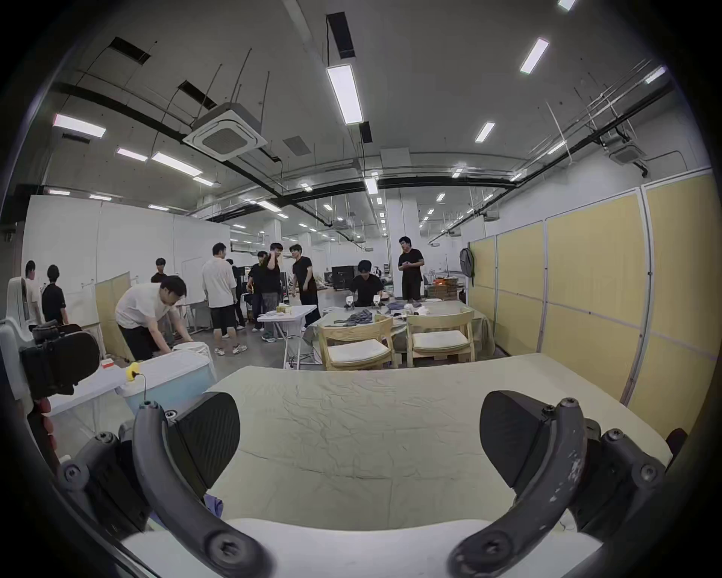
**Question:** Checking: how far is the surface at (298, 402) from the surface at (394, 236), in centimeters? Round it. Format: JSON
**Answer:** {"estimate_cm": 645}

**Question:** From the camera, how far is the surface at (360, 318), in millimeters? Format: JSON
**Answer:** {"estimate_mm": 2383}

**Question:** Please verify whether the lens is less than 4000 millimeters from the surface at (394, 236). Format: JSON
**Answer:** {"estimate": false}

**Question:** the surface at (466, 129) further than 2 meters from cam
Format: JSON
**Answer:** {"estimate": true}

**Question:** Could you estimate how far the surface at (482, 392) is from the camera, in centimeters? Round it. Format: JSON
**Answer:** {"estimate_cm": 79}

